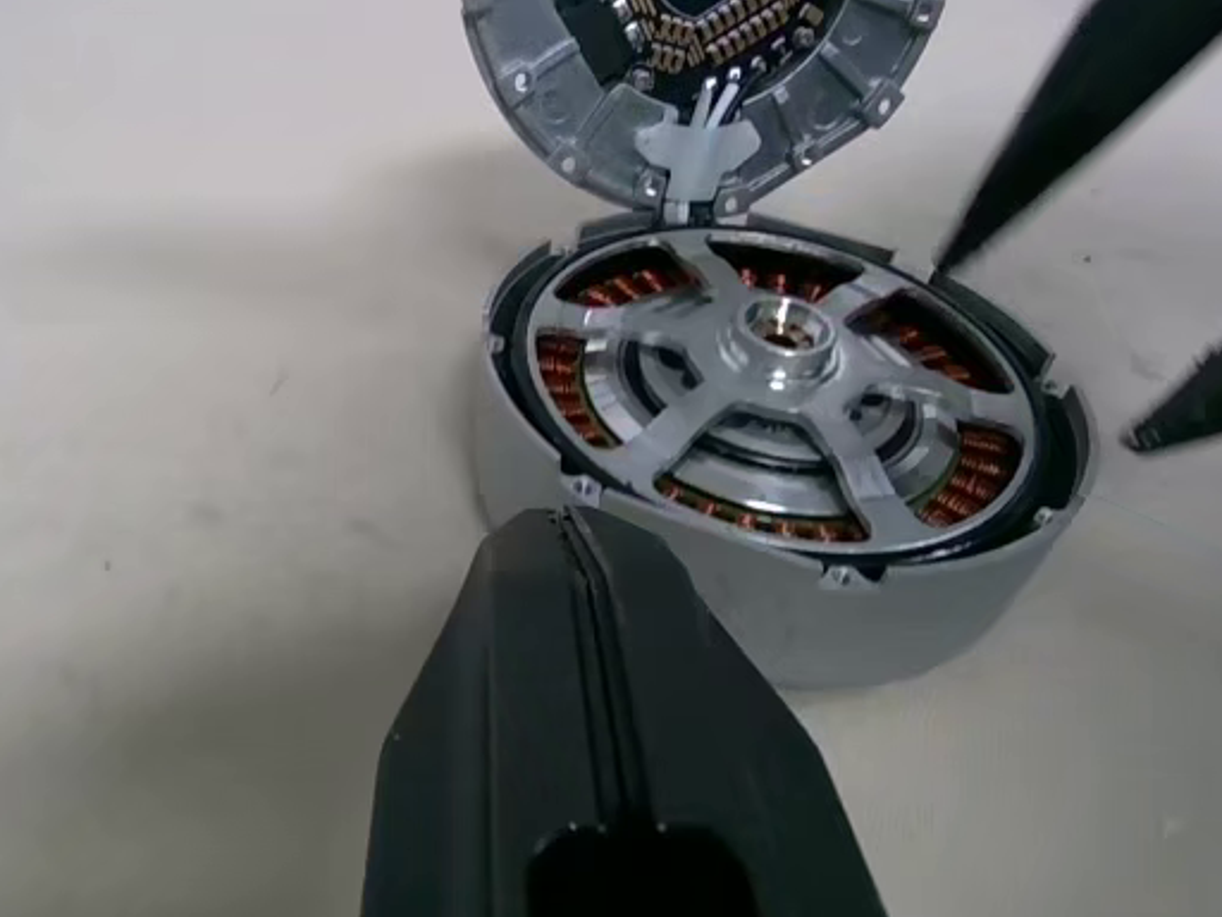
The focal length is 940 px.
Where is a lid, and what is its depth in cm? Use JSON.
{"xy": [683, 44], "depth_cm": 16.3}
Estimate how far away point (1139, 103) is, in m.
0.126
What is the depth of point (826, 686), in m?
0.133
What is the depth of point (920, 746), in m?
0.128
